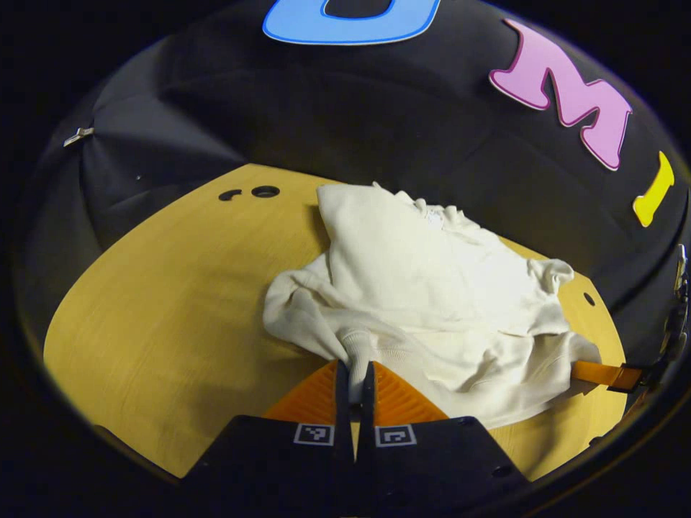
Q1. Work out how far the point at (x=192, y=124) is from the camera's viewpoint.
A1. 34.3 centimeters

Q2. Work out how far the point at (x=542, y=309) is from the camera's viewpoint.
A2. 23.8 centimeters

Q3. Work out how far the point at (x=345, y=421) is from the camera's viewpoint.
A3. 7.0 centimeters

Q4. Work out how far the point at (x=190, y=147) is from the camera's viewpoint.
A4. 38.3 centimeters

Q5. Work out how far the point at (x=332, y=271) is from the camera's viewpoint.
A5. 24.5 centimeters

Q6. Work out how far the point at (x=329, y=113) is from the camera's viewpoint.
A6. 33.1 centimeters

